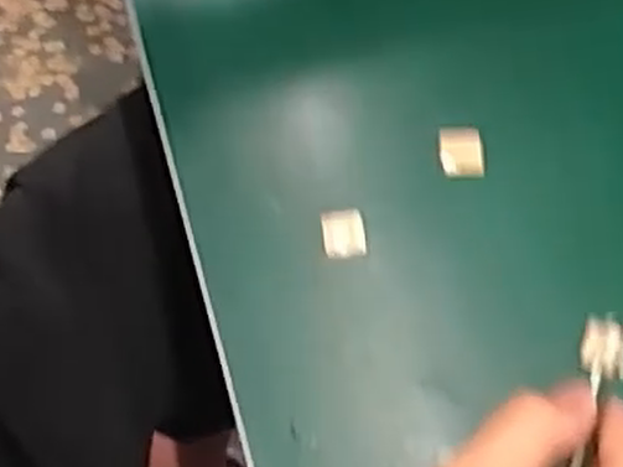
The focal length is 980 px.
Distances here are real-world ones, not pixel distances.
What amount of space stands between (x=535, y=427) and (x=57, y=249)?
34.4cm

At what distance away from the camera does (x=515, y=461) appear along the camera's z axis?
0.287 metres

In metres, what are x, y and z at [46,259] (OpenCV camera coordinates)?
(-0.151, 0.015, 0.558)

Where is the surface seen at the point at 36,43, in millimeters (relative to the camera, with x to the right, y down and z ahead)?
(-383, -264, 1360)

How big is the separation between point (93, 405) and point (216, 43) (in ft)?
0.678

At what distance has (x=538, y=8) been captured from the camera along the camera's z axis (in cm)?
47.9

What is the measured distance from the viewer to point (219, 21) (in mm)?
533

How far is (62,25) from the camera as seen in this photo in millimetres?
1375

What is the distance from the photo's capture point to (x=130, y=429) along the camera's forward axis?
0.524 m

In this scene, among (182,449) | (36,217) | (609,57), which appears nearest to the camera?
(609,57)

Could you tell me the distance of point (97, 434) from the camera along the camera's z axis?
1.707 feet

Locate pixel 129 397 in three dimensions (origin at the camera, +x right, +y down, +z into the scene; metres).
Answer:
(-0.097, 0.087, 0.521)

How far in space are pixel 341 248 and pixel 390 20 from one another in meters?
0.176

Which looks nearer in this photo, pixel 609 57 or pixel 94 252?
pixel 609 57

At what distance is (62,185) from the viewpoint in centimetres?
58.3

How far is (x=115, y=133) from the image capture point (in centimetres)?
58.3

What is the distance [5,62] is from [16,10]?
100 mm

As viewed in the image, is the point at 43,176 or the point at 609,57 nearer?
the point at 609,57

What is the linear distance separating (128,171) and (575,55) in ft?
0.853

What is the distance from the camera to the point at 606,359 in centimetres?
35.2

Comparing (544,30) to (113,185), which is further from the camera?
(113,185)

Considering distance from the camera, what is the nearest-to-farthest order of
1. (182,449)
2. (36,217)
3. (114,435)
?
(114,435)
(36,217)
(182,449)

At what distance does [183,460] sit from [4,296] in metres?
0.283
